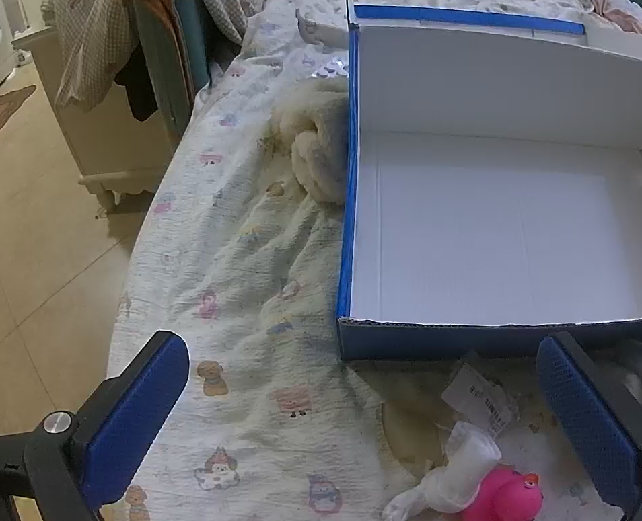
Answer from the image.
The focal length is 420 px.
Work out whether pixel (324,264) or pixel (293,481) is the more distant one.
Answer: pixel (324,264)
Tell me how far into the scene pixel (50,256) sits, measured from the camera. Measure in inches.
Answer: 40.7
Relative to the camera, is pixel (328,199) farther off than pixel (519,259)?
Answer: Yes
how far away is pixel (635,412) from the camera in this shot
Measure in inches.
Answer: 2.5
